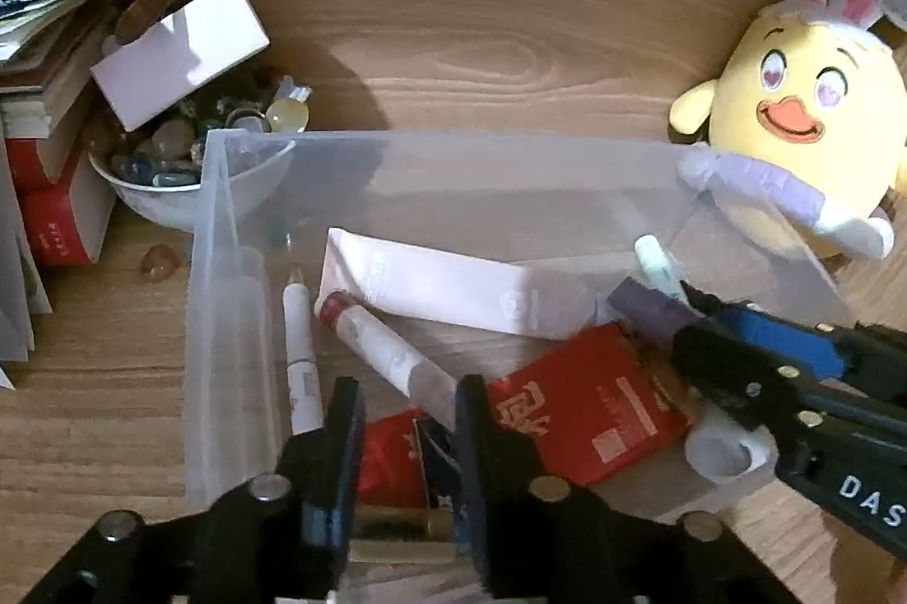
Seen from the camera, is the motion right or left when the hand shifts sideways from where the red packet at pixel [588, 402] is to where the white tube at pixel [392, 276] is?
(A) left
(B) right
A

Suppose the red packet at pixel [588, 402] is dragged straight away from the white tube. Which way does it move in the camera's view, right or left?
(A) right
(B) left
A

